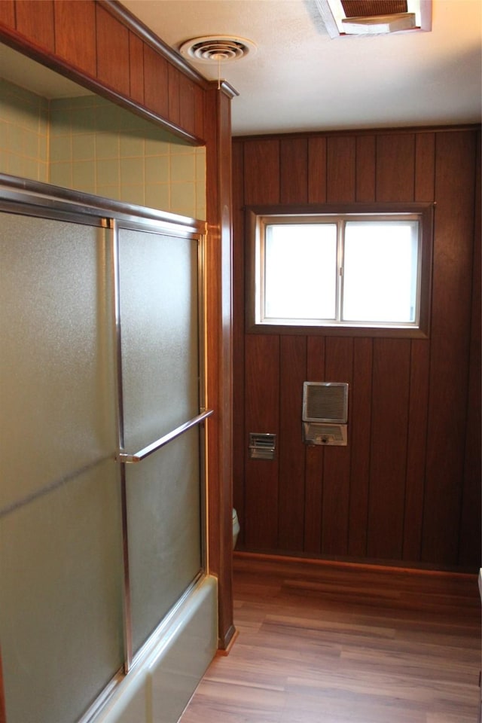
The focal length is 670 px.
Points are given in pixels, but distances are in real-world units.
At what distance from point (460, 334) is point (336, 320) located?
0.65 meters

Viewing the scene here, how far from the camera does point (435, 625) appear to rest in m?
3.08

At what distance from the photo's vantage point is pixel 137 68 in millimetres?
2014

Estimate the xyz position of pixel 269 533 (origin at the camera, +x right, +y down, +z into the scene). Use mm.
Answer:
(159, 970, 3787)

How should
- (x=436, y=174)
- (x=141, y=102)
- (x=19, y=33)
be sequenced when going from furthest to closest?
1. (x=436, y=174)
2. (x=141, y=102)
3. (x=19, y=33)

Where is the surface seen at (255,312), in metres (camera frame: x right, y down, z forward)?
(0.08, -0.26, 3.66)

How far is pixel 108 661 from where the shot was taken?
1.97 meters

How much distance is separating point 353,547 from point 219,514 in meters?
1.20

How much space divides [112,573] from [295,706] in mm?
1022

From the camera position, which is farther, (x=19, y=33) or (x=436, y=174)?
(x=436, y=174)

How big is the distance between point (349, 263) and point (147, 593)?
2.11 meters

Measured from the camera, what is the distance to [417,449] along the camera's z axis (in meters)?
3.55

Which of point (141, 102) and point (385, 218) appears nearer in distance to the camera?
point (141, 102)

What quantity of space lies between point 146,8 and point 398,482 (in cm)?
261

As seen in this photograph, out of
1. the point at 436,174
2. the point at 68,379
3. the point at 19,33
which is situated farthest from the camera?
the point at 436,174

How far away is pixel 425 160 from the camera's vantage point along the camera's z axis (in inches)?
133

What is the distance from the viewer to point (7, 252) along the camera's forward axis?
4.85 feet

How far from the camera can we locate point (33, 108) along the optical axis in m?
2.74

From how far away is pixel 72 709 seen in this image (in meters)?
1.76

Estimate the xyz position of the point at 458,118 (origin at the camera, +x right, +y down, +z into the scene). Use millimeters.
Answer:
(1038, -1161, 3211)

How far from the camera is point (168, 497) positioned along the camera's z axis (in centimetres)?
240

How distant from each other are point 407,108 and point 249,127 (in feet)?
2.62

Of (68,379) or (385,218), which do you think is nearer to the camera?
(68,379)
